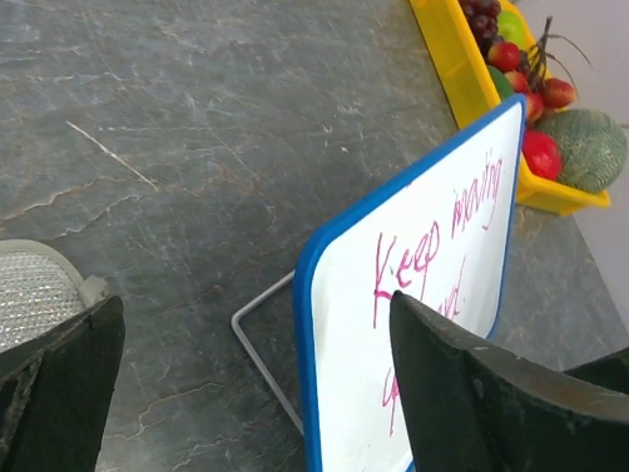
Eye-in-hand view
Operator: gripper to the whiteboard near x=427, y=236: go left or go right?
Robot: Pretty sure it's right.
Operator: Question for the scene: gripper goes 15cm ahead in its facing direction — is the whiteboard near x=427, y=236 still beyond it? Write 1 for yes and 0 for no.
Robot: 0
